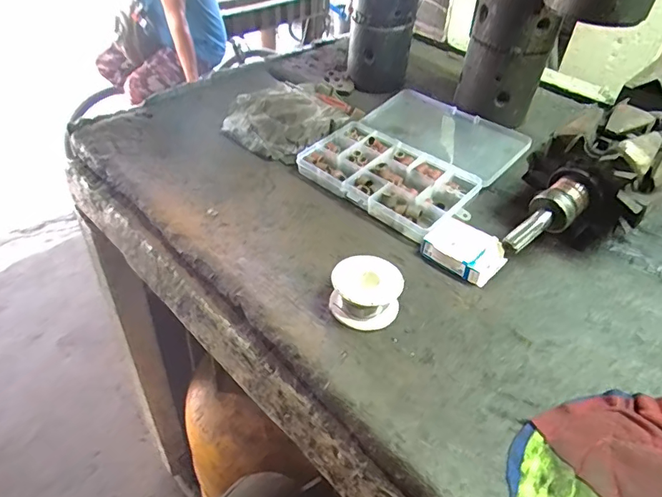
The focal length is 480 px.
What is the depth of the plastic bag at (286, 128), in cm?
56.7
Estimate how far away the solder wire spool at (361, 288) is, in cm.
37.0
